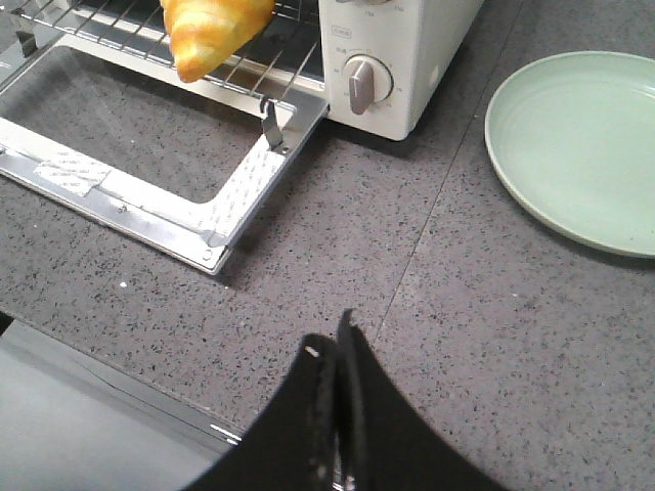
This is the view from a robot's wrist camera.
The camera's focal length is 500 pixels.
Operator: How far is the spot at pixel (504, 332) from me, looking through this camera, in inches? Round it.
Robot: 13
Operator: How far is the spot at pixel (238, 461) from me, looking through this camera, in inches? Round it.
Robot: 3
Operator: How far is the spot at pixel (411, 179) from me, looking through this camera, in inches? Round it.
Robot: 16
